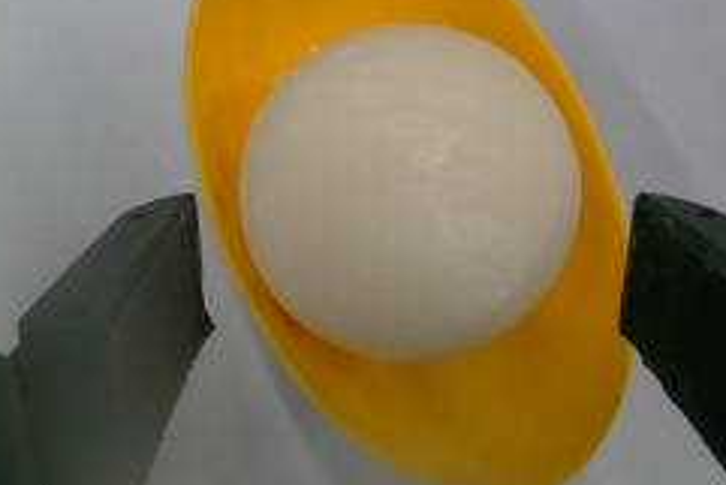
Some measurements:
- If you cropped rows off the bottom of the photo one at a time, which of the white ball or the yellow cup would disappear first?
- The yellow cup.
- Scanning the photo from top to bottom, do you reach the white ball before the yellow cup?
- Yes.
